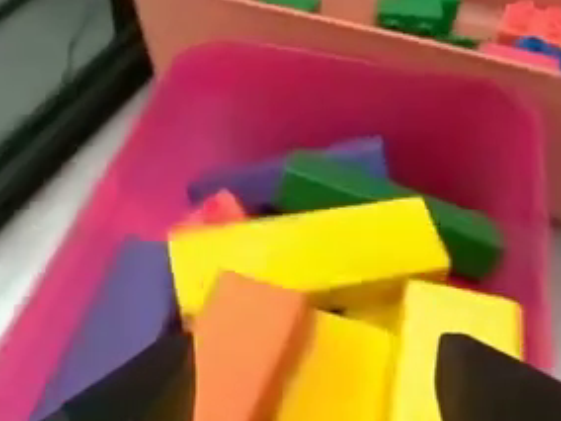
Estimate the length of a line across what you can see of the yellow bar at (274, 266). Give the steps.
Real span ≈ 7.4 cm
Endpoints: (174, 281), (442, 243)
Apparent span = √((442 - 174)² + (281 - 243)²) = 271 px
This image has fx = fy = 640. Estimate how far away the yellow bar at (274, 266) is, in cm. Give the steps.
Depth = focal length · real span / apparent span = 640 · 7.4 / 271 = 17.5 cm
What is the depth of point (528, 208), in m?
0.191
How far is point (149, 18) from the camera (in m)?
0.266
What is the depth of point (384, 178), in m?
0.226
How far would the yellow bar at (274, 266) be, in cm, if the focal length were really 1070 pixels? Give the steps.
Depth = focal length · real span / apparent span = 1070 · 7.4 / 271 = 29.2 cm
